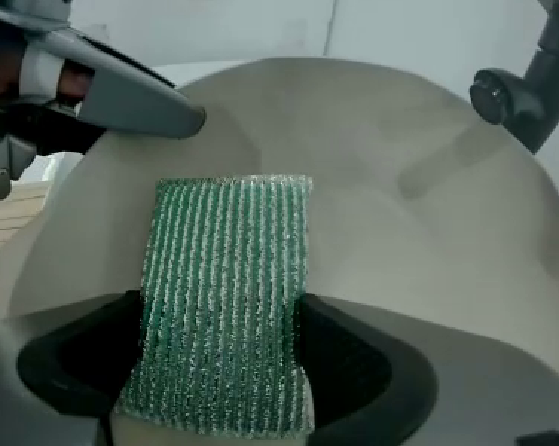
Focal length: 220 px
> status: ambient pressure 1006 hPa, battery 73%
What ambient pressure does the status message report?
1006 hPa
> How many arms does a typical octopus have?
Eight arms
> What depth would a depth sensor at the camera report for the scrubber at (228, 293)? Tell me briefly.
I'd say 8.9 centimetres.
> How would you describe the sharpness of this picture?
It is somewhat soft, with little fine detail in the background.
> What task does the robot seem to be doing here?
It seems to be cleaning, or about to clean, a pale rounded surface with a scrubber.
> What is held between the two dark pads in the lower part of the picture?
It is a green scrubber with a ridged, glittery surface.
